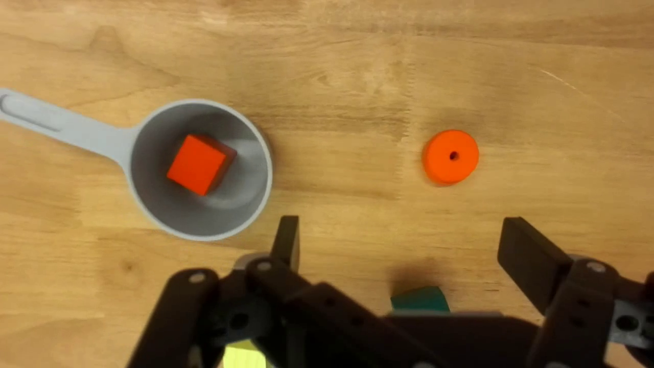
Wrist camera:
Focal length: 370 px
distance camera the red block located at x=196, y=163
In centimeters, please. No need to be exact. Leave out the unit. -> 24
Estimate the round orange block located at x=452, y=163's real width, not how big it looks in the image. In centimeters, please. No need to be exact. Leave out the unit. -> 4
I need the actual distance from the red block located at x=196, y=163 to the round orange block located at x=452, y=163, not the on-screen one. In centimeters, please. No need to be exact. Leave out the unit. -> 17
